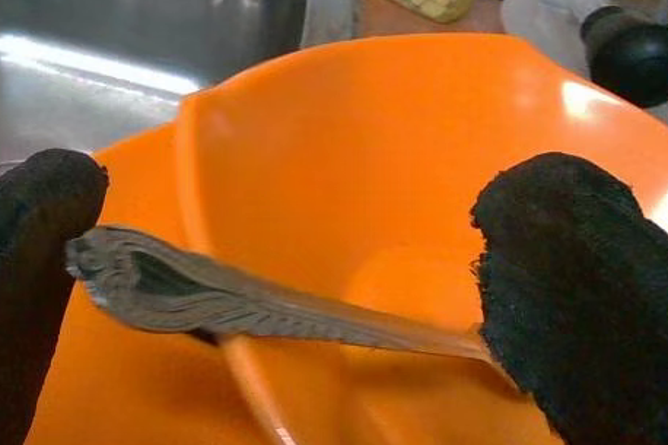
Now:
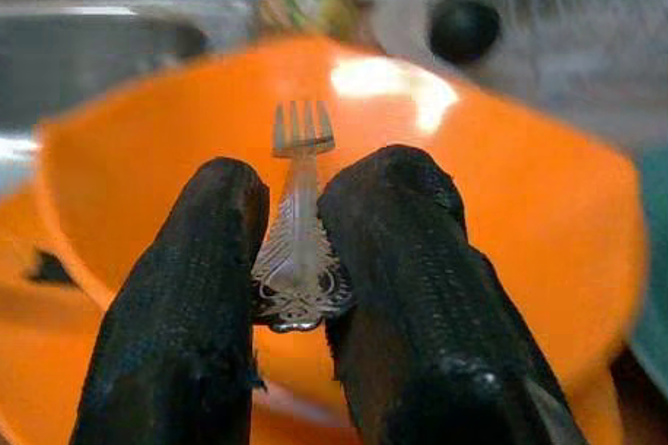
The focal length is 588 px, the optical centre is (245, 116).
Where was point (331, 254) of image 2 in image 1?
on the gripper
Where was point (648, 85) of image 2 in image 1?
out of view
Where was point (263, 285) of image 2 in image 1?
on the gripper
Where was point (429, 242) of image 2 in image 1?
on the gripper
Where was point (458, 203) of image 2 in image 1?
on the gripper
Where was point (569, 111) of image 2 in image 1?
out of view
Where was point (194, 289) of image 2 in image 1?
on the gripper
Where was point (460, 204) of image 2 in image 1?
on the gripper
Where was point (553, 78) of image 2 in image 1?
out of view
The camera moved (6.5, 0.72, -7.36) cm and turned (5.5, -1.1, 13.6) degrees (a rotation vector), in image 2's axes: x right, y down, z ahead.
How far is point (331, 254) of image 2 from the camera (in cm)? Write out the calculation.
Same point in image 1: it moves with the camera, so can't triangulate
Depth ≈ 9.7 cm
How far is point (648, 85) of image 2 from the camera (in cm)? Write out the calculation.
Same point in image 1: out of view, so can't triangulate
Depth ≈ 37.2 cm
